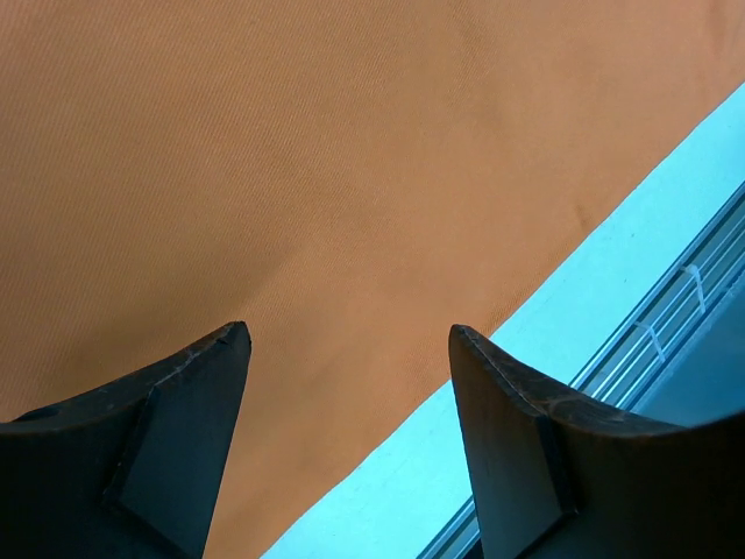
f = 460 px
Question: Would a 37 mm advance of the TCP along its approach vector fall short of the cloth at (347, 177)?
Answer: yes

